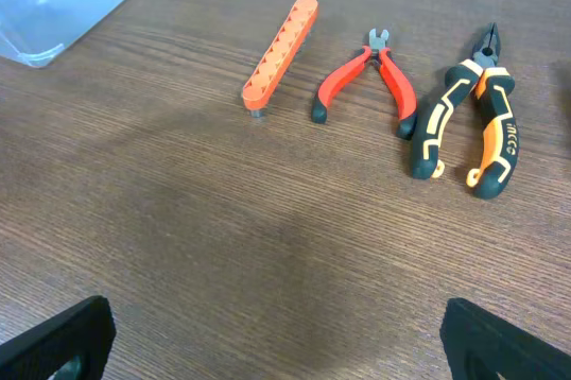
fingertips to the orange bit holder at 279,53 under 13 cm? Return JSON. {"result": false}
